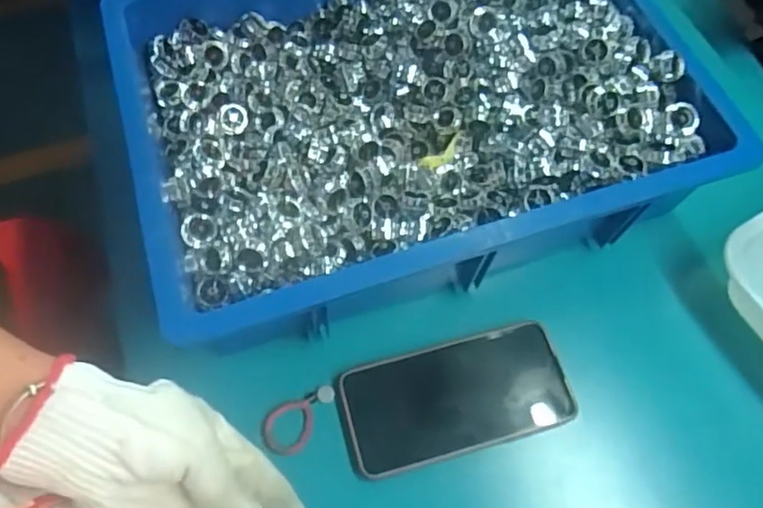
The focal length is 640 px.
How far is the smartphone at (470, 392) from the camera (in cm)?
47.9
